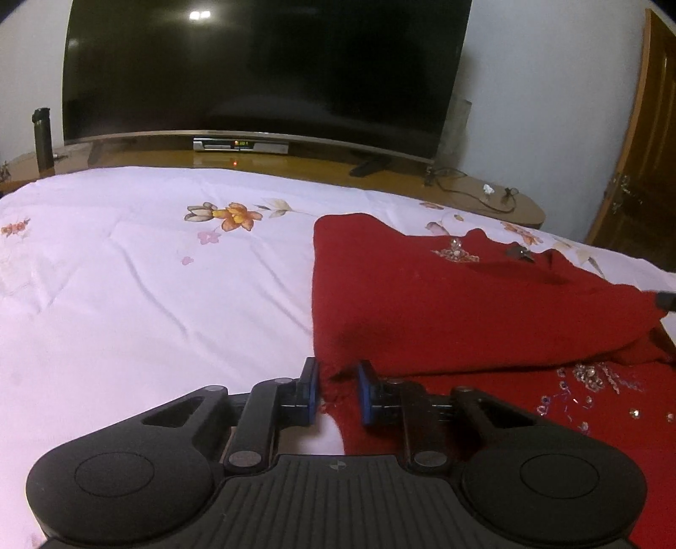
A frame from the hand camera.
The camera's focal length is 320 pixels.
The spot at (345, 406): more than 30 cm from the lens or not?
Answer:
no
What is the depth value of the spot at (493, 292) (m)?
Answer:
0.20 m
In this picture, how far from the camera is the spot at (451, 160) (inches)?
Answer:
42 in
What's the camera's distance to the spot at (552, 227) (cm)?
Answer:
120 cm
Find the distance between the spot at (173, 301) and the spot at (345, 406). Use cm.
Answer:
12 cm
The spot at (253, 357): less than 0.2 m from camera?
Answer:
yes
